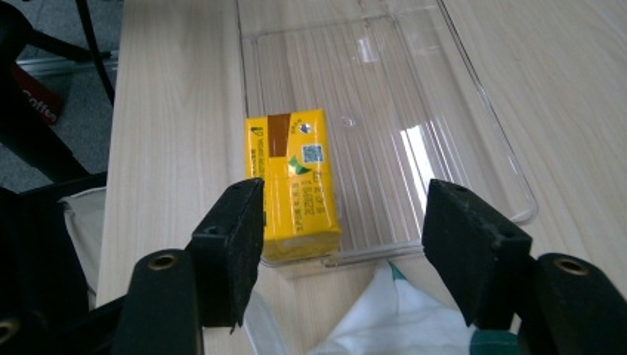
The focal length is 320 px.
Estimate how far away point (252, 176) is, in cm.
14.7
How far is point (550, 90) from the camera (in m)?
0.30
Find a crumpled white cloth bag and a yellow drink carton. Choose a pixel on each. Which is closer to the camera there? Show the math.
Crumpled white cloth bag: at (370, 327), depth ≈ 19.0 cm
Yellow drink carton: at (296, 184), depth ≈ 14.4 cm
Compare the depths: 14.4 < 19.0
Answer: yellow drink carton
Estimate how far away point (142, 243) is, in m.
0.25
